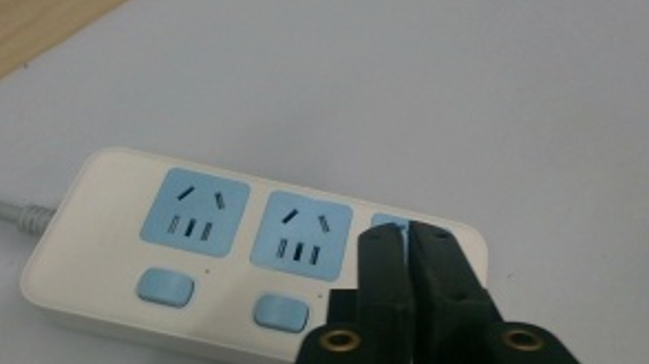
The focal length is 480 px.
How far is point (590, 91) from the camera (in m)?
0.291
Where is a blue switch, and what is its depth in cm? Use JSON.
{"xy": [164, 287], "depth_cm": 16.9}
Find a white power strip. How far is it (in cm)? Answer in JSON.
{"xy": [193, 257], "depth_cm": 17.7}
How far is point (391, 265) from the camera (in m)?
0.090
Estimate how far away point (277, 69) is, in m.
0.266
